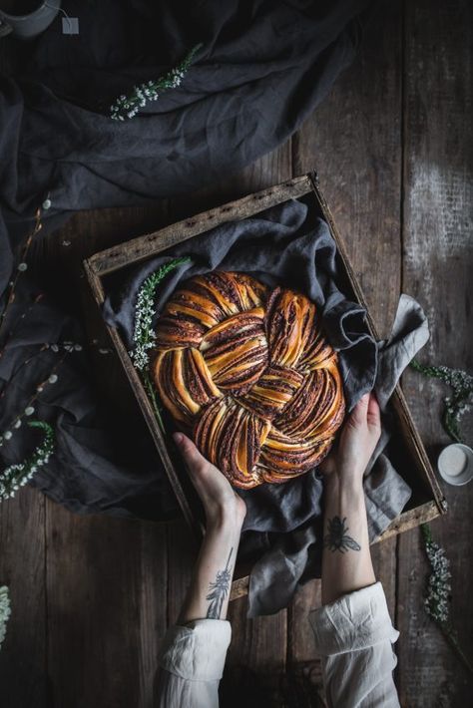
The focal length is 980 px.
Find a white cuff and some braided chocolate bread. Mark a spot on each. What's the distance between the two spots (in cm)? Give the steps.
White cuff: pixel (353, 622), depth ≈ 119.3 cm
Braided chocolate bread: pixel (248, 377), depth ≈ 118.2 cm
Offset in the image plane ≈ 32.6 cm
Depth offset = 119.3 - 118.2 = 1.1 cm
Total distance = sqrt(offset in the image plane^2 + depth offset^2) = sqrt(32.6^2 + 1.1^2) = 32.6 cm
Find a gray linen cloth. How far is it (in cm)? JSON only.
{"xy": [345, 327], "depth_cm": 124.3}
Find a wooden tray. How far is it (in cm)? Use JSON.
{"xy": [350, 286], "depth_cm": 125.4}
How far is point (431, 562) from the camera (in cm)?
136.6
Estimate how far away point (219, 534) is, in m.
1.22
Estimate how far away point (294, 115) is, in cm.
127.8
